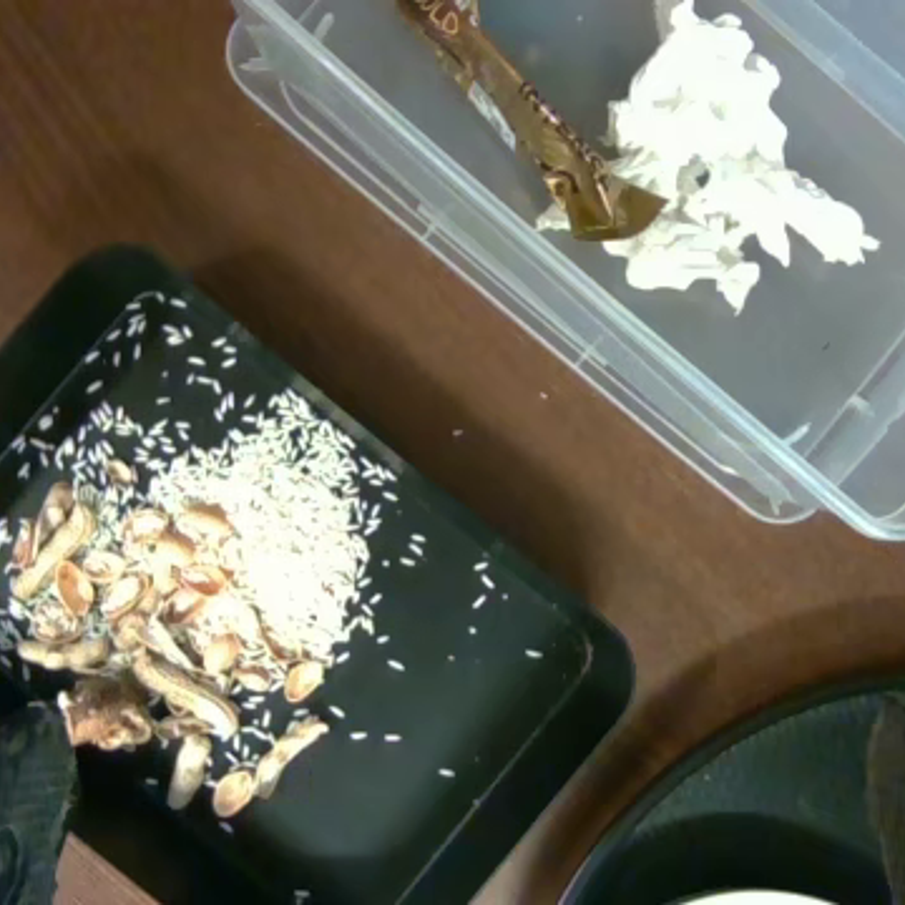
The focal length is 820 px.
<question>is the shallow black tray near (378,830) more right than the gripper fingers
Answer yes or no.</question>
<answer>no</answer>
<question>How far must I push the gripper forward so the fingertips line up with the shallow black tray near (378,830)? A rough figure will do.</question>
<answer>17 cm</answer>
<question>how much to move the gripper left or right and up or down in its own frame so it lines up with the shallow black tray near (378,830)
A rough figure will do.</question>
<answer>left 4 cm; down 22 cm</answer>
